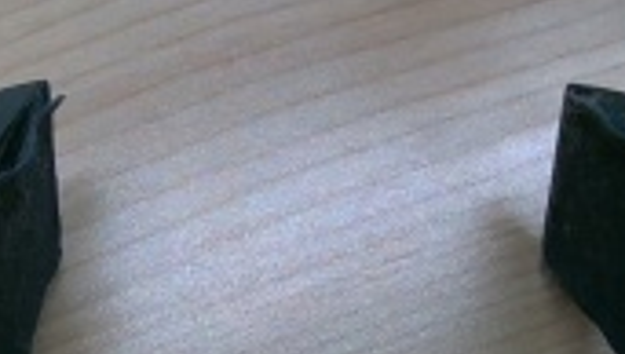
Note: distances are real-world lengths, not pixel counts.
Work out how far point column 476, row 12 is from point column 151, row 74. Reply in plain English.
approx 5.1 centimetres
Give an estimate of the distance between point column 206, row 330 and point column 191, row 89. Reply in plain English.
The distance is about 3.6 centimetres.
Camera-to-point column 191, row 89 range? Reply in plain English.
I'd say 11.5 centimetres.
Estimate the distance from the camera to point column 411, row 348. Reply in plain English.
The depth is 10.2 centimetres.
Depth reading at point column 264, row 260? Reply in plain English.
Somewhere near 10.5 centimetres.
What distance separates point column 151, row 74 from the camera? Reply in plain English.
Roughly 11.5 centimetres.
